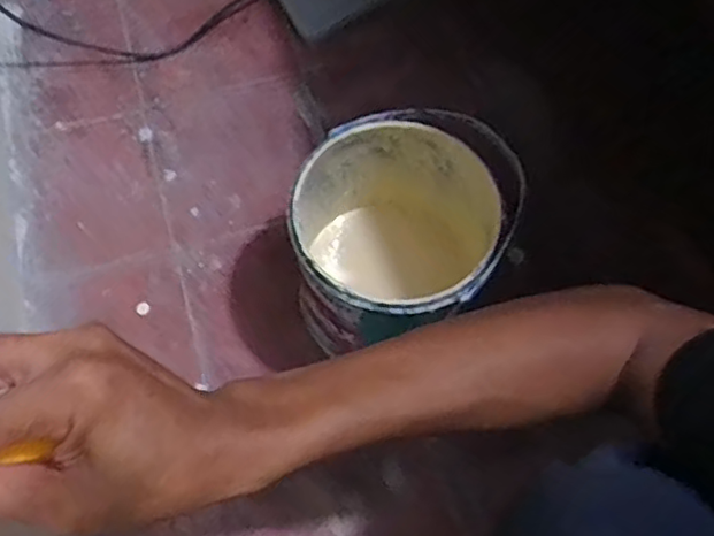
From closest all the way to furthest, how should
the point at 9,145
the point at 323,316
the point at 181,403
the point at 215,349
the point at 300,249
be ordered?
the point at 181,403
the point at 300,249
the point at 323,316
the point at 215,349
the point at 9,145

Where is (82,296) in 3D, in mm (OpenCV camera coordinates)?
(-295, 30, 751)

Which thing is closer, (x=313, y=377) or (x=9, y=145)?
(x=313, y=377)

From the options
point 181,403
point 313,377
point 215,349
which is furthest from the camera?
point 215,349

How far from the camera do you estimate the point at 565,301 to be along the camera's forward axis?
40.1cm

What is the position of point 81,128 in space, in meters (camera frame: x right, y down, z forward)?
(-0.334, -0.169, 0.848)

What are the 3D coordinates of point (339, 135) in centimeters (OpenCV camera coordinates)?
(-1.5, -11.8, 63.5)

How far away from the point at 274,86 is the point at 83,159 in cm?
24.6

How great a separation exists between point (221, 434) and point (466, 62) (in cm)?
74.3

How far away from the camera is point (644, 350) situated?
1.264ft

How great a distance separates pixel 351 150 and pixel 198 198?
23.2 centimetres

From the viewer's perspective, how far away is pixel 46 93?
2.828ft

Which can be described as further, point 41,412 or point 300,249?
point 300,249

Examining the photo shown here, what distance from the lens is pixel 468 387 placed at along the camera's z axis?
1.185 feet

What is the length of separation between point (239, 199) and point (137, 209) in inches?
4.60

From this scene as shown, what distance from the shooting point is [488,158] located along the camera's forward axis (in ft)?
2.06

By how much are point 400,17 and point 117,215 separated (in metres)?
0.46

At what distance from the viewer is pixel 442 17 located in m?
0.91

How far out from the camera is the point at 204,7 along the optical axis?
92.2cm

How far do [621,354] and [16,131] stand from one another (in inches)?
29.12

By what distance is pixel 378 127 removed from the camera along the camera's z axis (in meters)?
0.64

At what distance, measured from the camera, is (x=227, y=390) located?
1.091 feet

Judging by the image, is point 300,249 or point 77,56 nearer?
point 300,249
